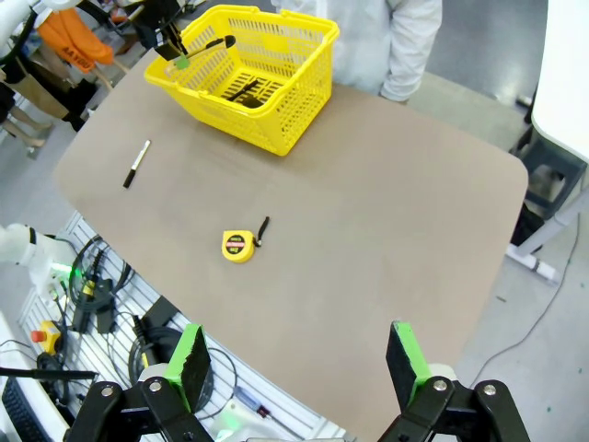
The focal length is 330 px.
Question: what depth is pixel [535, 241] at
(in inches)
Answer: That's 43.2 inches.

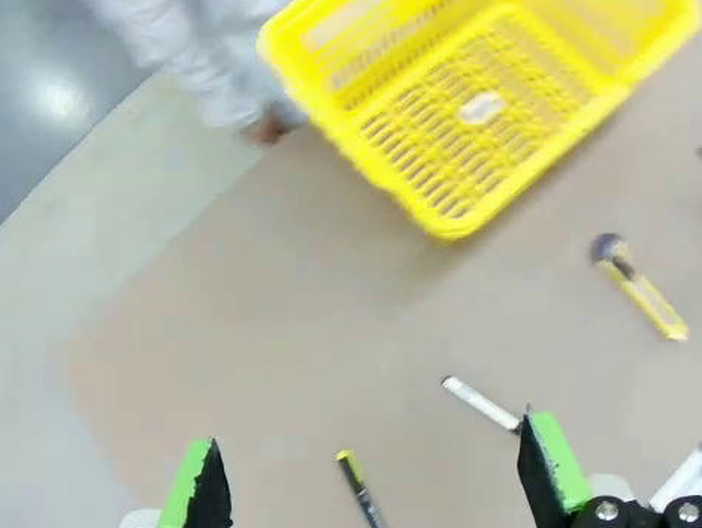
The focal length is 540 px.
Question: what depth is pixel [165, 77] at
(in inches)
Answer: That's 69.9 inches.

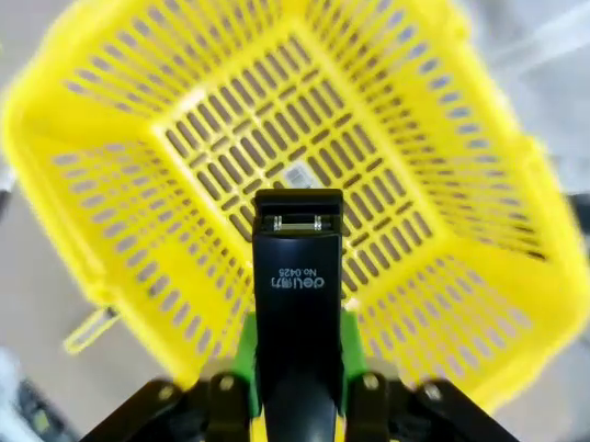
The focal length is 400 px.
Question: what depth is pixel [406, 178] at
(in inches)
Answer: That's 15.2 inches.

